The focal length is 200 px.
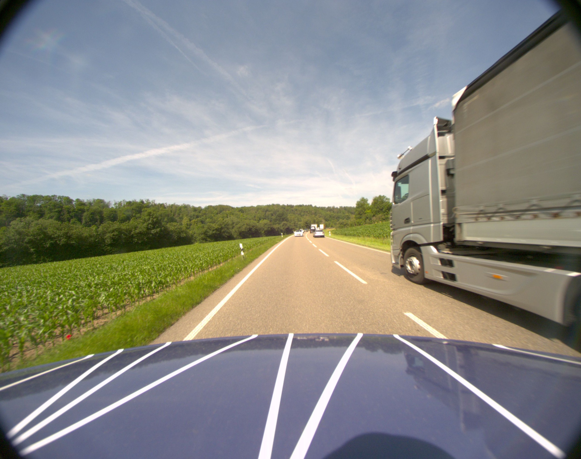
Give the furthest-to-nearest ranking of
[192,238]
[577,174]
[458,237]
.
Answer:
[192,238] > [458,237] > [577,174]

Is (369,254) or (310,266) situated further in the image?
(369,254)

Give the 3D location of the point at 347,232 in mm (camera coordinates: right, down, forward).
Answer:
(10769, 83, 39333)

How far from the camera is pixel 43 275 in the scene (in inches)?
713

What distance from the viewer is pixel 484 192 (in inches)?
131

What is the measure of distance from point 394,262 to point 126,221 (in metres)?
72.8

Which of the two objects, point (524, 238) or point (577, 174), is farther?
point (524, 238)

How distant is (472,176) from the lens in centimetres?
355

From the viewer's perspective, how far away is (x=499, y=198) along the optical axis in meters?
3.08

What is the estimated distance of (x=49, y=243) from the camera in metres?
43.8

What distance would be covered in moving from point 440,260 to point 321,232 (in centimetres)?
2957

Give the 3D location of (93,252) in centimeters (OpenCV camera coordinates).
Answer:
(-4951, 528, 5107)

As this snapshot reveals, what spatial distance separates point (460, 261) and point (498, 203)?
1.89m

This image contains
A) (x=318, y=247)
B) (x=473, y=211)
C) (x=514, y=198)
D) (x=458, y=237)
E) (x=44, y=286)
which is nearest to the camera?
(x=514, y=198)

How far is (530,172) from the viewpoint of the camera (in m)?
3.03

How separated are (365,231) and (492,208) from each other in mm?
28370

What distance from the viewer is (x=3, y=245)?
40.2m

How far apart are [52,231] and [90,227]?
7228mm

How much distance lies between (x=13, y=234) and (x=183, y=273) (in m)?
58.9

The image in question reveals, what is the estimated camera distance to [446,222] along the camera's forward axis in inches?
164

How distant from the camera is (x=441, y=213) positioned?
14.2 feet

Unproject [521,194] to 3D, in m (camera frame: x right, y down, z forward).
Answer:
(3.15, -0.52, 2.80)

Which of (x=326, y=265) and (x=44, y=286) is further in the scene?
(x=44, y=286)
